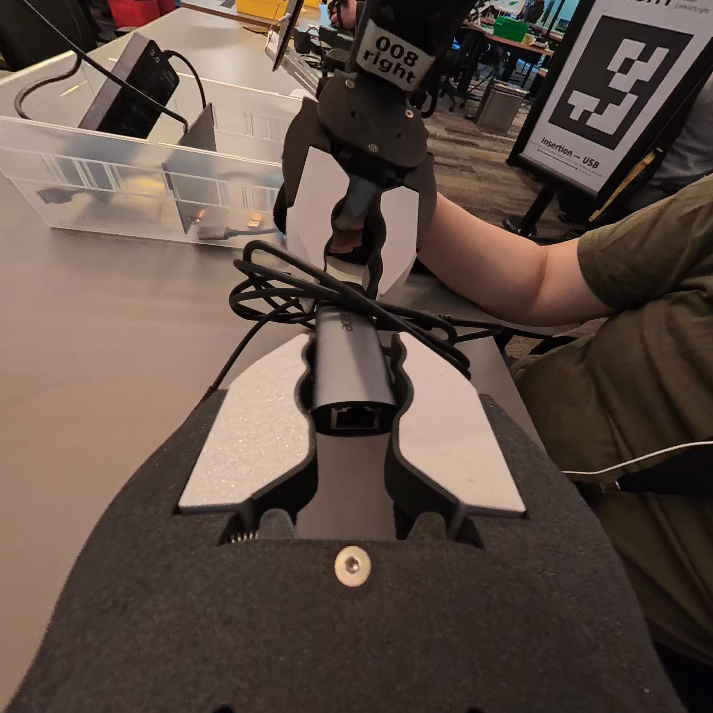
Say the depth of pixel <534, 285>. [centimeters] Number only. 35.0
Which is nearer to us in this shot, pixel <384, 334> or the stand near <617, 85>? pixel <384, 334>
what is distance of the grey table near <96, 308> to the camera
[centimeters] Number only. 26.2
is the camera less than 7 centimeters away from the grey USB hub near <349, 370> No
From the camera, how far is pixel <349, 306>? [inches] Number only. 5.5
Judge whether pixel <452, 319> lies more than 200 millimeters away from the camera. Yes
